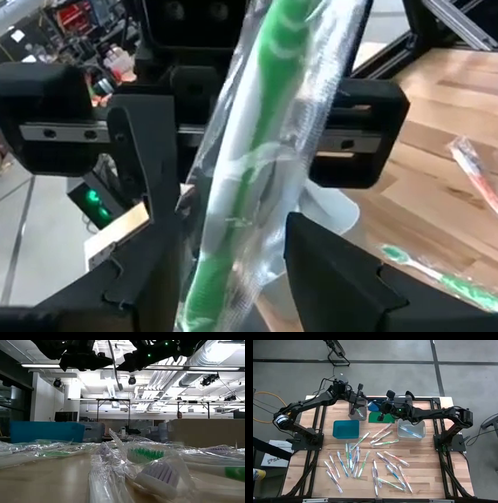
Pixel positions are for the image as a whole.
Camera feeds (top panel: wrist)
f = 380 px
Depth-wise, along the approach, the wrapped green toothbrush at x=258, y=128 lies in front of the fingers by 1.4 cm.
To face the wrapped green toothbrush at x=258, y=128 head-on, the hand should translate 0.5 cm right and 2.7 cm up.
